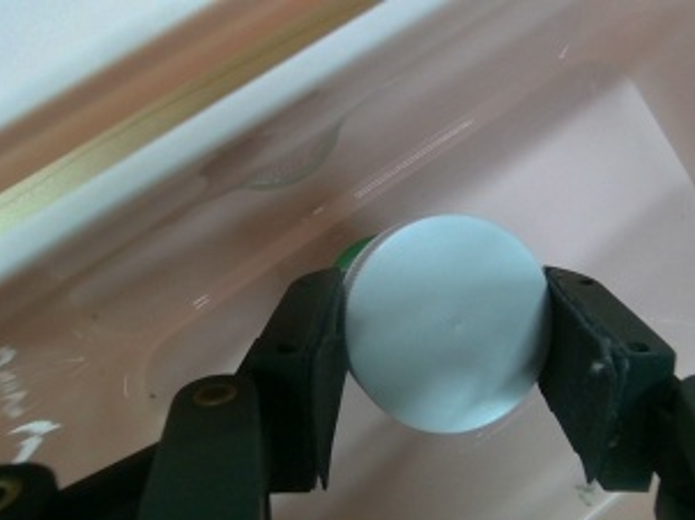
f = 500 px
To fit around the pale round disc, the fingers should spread 38 mm.
